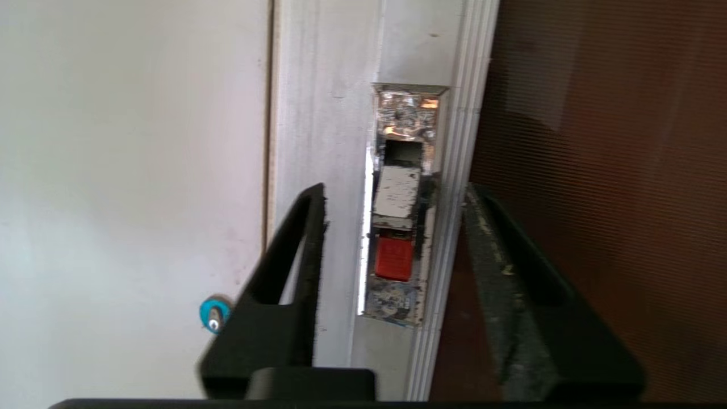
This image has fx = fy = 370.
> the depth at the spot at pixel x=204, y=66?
Somewhere near 39 centimeters.
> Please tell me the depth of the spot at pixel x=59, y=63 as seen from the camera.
Maybe 43 centimeters.
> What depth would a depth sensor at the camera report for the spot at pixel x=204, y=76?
Estimated at 39 centimeters.
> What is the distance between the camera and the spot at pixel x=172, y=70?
It's roughly 40 centimeters from the lens.
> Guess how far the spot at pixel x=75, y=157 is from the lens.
It's roughly 46 centimeters from the lens.
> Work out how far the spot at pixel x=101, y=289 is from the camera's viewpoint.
Its depth is about 50 centimeters.
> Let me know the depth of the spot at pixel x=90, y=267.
It's roughly 50 centimeters from the lens.
